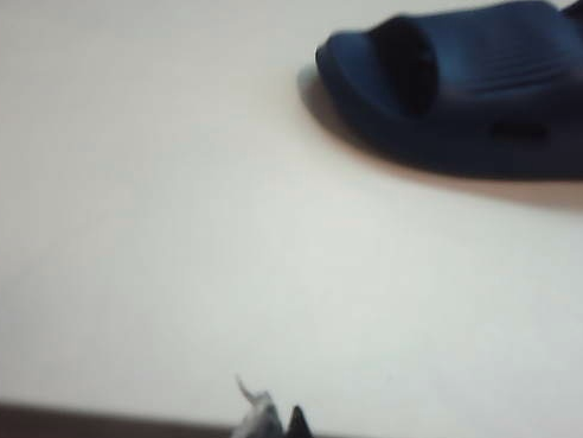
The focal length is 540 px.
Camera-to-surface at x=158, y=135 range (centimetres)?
28
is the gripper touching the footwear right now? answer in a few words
no, not touching it
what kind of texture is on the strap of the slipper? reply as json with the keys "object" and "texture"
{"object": "slipper strap", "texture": "ridged lines"}
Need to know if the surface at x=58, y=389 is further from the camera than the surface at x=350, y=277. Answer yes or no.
No.
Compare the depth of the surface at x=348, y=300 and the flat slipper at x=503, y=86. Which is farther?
flat slipper at x=503, y=86
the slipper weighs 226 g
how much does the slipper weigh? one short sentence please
the slipper weighs 226 g.
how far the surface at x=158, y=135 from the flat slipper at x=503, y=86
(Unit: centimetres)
19
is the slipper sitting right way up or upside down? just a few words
right way up
